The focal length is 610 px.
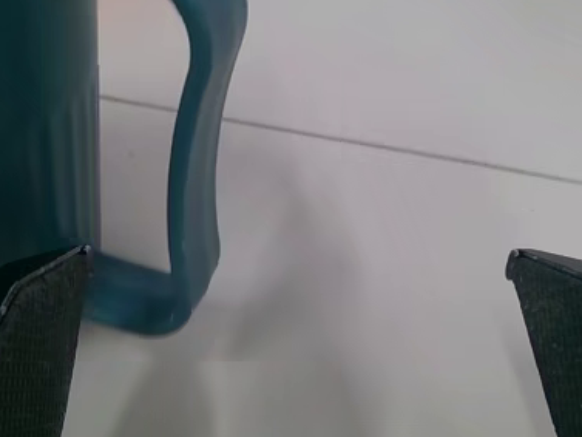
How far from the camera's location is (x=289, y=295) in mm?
151

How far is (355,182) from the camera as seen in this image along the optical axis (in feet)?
0.643

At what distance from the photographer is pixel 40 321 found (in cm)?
7.4

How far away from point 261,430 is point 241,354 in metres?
0.019

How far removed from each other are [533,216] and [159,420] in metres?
0.136

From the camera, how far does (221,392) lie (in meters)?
0.125

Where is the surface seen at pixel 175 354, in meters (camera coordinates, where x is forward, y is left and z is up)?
(0.130, 0.025, -0.030)

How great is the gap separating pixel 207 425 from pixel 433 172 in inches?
4.87

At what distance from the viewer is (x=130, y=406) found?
0.119 m

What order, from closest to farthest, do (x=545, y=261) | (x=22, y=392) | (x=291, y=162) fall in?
(x=22, y=392), (x=545, y=261), (x=291, y=162)

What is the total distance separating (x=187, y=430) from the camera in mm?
117

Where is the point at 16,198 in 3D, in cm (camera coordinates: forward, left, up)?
(9.5, 4.5, 0.3)

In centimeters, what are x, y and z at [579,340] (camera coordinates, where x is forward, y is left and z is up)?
(8.3, -3.8, -1.6)

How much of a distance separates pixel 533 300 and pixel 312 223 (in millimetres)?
86

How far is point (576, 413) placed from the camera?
82 mm

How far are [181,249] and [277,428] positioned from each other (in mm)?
41

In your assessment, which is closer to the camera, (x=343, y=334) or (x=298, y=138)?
(x=343, y=334)

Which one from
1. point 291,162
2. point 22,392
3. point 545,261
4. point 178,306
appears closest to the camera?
point 22,392

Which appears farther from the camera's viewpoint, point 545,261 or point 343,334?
point 343,334

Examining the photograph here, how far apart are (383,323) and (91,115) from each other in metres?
0.083

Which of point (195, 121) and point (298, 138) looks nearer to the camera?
point (195, 121)

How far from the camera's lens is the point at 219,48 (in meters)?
0.092

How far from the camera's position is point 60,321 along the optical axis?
0.080 metres
